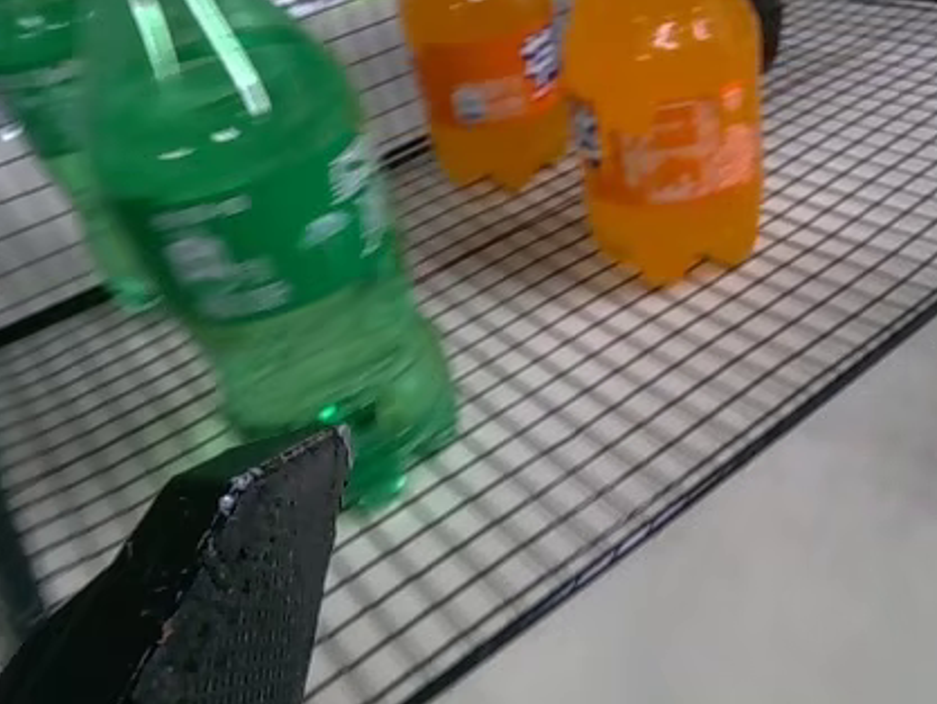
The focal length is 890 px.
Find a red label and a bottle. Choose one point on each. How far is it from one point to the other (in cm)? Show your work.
Red label: at (488, 82), depth ≈ 33.9 cm
Bottle: at (232, 154), depth ≈ 17.6 cm
Gap across the image ≈ 7.9 cm
Depth gap = 33.9 - 17.6 = 16.3 cm
Total distance = √(gap across the image² + depth gap²) = √(7.9² + 16.3²) = 18.1 cm
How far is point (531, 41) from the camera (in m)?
0.335
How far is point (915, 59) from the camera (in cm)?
41.7
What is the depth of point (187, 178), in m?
0.175
